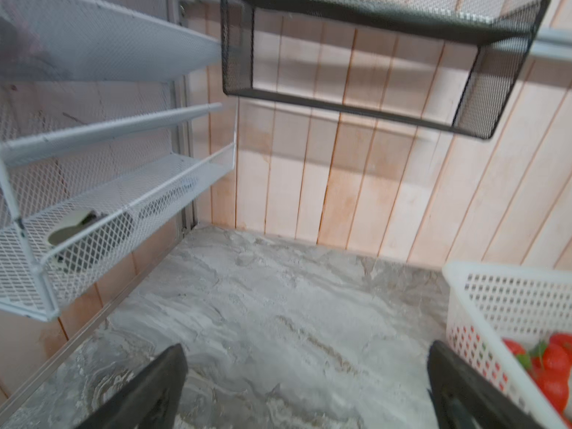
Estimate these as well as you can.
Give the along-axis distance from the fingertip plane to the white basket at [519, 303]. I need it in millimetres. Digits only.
195
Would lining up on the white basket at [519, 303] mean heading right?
Yep.
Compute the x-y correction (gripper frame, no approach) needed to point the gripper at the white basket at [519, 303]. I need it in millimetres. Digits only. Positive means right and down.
(302, 177)
